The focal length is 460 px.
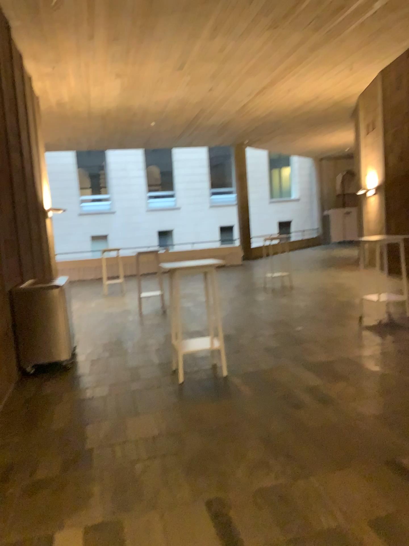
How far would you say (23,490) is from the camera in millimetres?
2840

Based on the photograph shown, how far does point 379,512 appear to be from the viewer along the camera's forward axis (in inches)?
93.0

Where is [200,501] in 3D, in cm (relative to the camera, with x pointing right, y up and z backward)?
(-2, -131, -256)

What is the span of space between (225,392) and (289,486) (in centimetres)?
162

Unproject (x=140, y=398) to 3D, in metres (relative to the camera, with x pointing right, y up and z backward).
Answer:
(-0.58, -1.22, -4.22)

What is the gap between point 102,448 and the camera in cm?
330

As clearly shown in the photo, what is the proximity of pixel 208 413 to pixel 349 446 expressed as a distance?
118cm

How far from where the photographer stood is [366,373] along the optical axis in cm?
441

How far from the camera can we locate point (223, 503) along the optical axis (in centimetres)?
252

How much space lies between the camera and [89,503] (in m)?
2.62

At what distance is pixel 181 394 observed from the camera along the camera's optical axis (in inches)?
168

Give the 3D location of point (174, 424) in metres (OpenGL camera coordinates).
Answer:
(-0.23, -1.25, -3.62)

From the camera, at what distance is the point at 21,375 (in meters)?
5.00

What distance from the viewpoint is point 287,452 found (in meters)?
3.05
